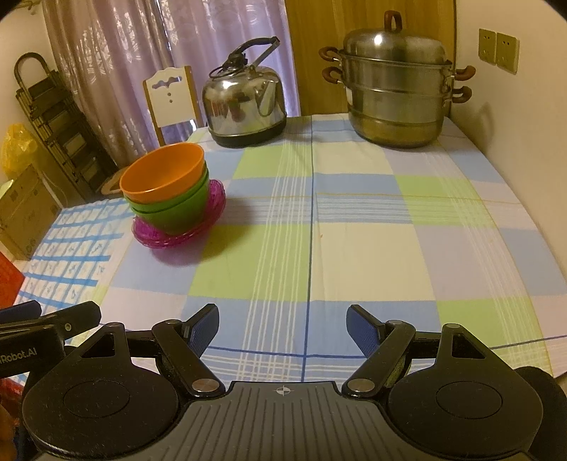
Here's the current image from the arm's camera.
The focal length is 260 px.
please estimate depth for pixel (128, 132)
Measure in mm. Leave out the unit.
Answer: 1706
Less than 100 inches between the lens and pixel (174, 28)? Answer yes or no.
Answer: Yes
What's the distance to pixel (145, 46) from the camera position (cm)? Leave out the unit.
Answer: 119.4
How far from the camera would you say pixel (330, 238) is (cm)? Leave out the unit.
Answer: 40.7
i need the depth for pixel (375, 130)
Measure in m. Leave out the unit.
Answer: 0.552
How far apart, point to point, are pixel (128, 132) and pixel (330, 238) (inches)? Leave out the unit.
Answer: 79.9
